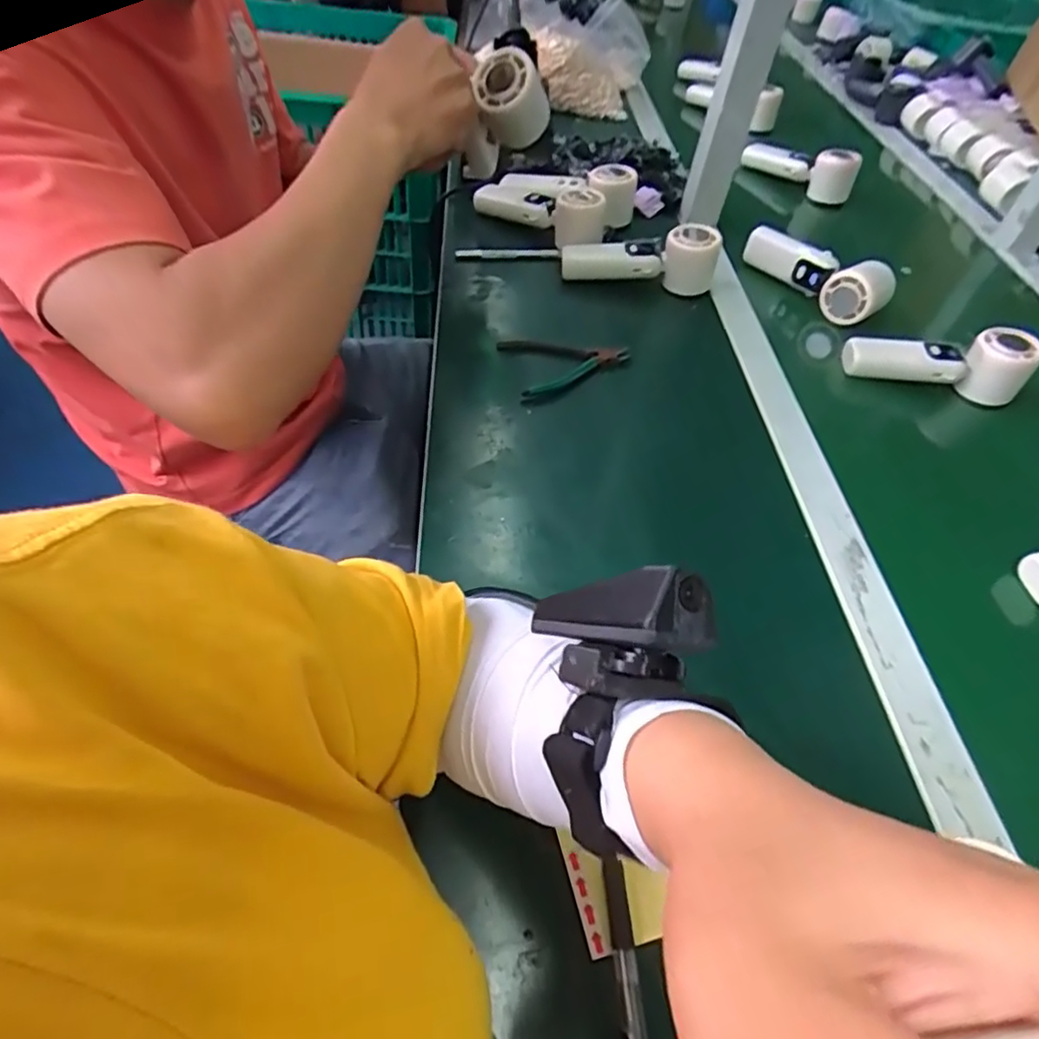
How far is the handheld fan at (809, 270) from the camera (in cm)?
70.2
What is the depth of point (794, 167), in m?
0.870
